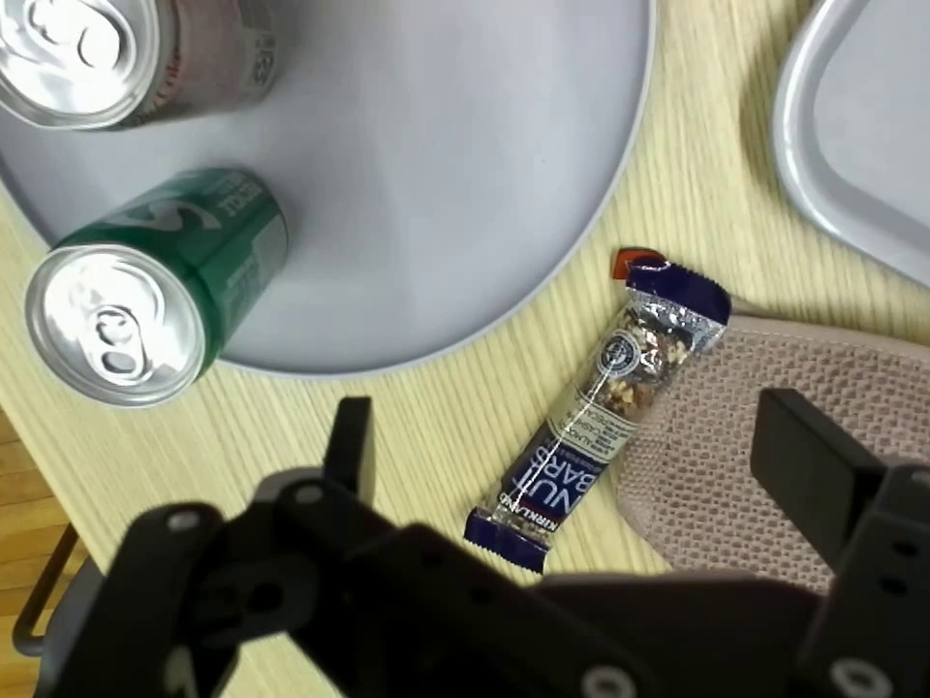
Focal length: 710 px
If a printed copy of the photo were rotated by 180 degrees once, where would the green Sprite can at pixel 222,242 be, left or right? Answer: Right
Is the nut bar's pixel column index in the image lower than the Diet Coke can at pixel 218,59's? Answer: No
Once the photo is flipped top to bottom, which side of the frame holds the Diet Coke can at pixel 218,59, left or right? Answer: Left
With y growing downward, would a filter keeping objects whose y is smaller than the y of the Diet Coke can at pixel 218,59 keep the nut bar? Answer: No
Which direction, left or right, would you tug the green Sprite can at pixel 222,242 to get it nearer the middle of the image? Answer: Right
